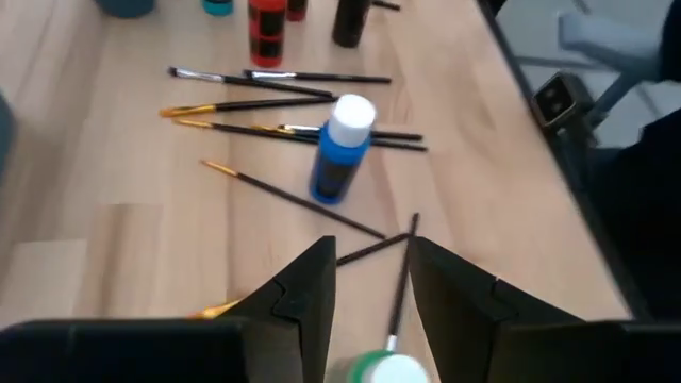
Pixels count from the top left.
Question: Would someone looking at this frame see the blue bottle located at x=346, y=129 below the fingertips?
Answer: No.

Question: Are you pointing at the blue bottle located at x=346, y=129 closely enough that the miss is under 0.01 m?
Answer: no

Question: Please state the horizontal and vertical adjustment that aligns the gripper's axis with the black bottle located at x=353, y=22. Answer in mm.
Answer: Move the gripper 1 mm to the left and 101 mm up.

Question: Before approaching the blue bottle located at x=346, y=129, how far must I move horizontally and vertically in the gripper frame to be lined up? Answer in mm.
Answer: Aligning the claw with the blue bottle located at x=346, y=129 in the end effector's frame takes 9 mm to the left and 22 mm up.

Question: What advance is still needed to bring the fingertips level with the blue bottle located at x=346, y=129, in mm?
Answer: 107 mm from the fingertips.

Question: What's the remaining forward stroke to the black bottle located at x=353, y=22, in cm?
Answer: Approx. 29 cm.

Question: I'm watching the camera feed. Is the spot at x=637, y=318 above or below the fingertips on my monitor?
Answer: The spot at x=637, y=318 appears below the fingertips in the camera image.

